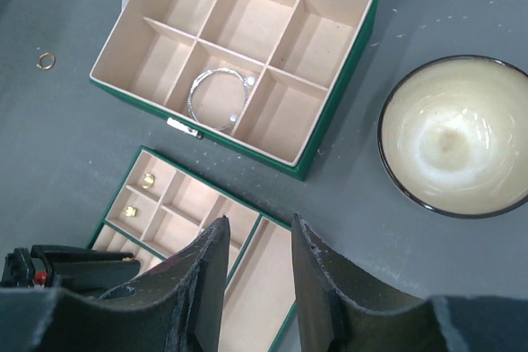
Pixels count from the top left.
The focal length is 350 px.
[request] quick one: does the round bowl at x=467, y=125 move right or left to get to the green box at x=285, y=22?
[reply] Left.
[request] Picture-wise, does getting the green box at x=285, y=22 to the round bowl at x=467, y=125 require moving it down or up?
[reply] Down.
